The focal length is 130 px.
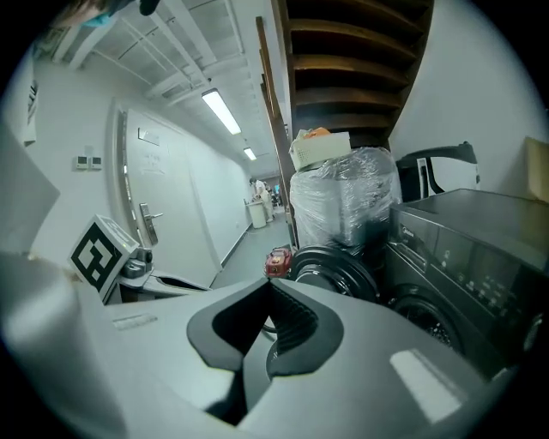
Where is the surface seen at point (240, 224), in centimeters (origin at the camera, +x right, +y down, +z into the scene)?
(-82.0, 17.1, 324.3)

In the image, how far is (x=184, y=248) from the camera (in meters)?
1.221

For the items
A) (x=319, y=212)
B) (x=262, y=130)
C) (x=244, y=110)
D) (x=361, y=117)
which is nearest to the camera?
(x=319, y=212)

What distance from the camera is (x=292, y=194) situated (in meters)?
0.920

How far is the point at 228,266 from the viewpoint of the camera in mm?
1964

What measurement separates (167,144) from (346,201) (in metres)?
1.818

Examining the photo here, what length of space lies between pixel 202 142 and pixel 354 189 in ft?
8.186

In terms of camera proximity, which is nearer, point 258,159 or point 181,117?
point 181,117

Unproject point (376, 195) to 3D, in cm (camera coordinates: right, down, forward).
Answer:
(44.6, -9.7, 47.1)

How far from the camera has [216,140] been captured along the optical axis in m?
2.565

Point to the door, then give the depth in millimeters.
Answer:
(336, 268), 455 millimeters

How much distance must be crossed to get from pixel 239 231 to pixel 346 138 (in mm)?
2850

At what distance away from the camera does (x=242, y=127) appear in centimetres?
255.0

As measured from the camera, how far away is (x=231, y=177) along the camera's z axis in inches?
124.50

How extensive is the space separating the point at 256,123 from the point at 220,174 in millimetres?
1403

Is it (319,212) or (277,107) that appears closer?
(319,212)

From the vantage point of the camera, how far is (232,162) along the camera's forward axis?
3.465 m

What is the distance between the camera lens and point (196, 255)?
4.600 ft
